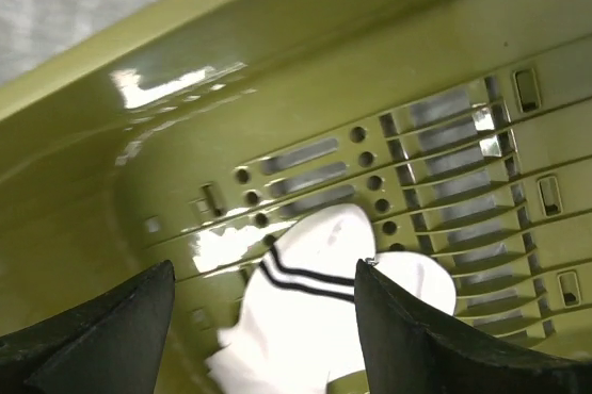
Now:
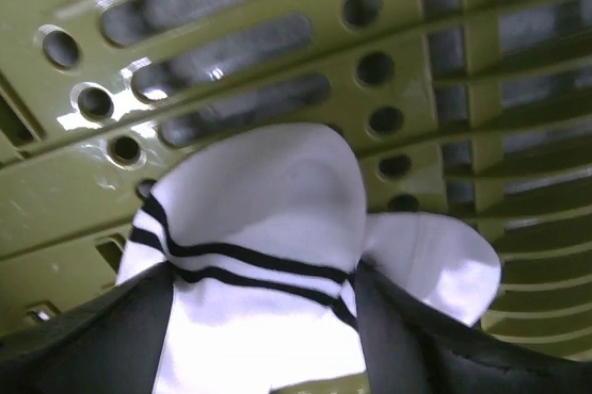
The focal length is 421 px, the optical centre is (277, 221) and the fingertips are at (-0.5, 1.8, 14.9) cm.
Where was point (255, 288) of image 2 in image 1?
[320, 295]
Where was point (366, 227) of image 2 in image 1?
[375, 258]
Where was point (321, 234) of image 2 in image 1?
[353, 262]
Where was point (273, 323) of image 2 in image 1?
[328, 317]
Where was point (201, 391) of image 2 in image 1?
[283, 376]
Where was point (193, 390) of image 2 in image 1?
[278, 374]
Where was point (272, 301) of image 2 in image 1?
[328, 303]
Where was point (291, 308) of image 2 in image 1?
[338, 307]
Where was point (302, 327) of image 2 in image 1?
[345, 322]
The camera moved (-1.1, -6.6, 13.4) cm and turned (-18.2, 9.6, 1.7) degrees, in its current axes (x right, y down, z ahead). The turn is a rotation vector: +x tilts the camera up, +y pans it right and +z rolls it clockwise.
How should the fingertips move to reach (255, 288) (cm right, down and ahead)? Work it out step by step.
In image 1: (320, 295)
Lens distortion: small
With the camera's turn undone = (320, 295) rotated by (18.2, -9.6, -1.7) degrees = (249, 160)
Shift in y = 160 − 288 = -128 px
Pixels from centre = 160 − 221 = -61 px
Depth = (focal length × move down − pixels from centre × move ahead) ÷ shift = (421 × (-6.6) − (-61) × 13.4) ÷ (-128) = (-2778.6 − (-817.4)) ÷ (-128) = -1961.2 ÷ (-128) = 15.3 cm
Right of the camera = (x − centre x) × depth ÷ focal length = (255 − 277) × 15.3 ÷ 421 = -0.8 cm
Down from the camera = (y − centre y) × depth ÷ focal length = (288 − 221) × 15.3 ÷ 421 = 2.4 cm
From the fingertips = (right, down, depth) − fingertips = (-0.8, 2.4, 15.3) − (-0.5, 1.8, 14.9) = (-0.3, 0.6, 0.4) cm
Would the fingertips close on that exact spot? yes
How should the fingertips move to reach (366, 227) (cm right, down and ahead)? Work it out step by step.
In image 1: (375, 258)
Lens distortion: small
With the camera's turn undone = (375, 258) rotated by (18.2, -9.6, -1.7) degrees = (303, 121)
Shift in y = 121 − 227 = -106 px
Pixels from centre = 121 − 221 = -100 px
Depth = (focal length × move down − pixels from centre × move ahead) ÷ shift = (421 × (-6.6) − (-100) × 13.4) ÷ (-106) = (-2778.6 − (-1340)) ÷ (-106) = -1438.6 ÷ (-106) = 13.6 cm
Right of the camera = (x − centre x) × depth ÷ focal length = (366 − 277) × 13.6 ÷ 421 = 2.9 cm
Down from the camera = (y − centre y) × depth ÷ focal length = (227 − 221) × 13.6 ÷ 421 = 0.2 cm
From the fingertips = (right, down, depth) − fingertips = (2.9, 0.2, 13.6) − (-0.5, 1.8, 14.9) = (3.4, -1.6, -1.3) cm
Would the fingertips close on that exact spot? no
